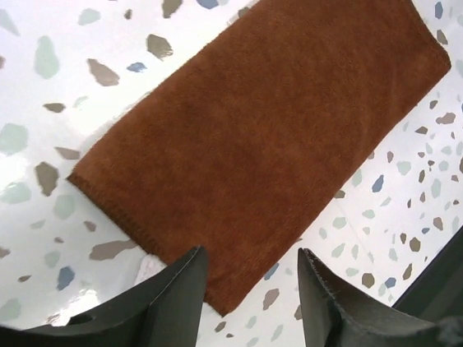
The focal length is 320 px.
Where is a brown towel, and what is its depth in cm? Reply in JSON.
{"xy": [229, 159], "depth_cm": 23.5}
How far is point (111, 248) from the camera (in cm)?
21.7
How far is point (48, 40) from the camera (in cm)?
18.8
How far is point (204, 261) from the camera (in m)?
0.139
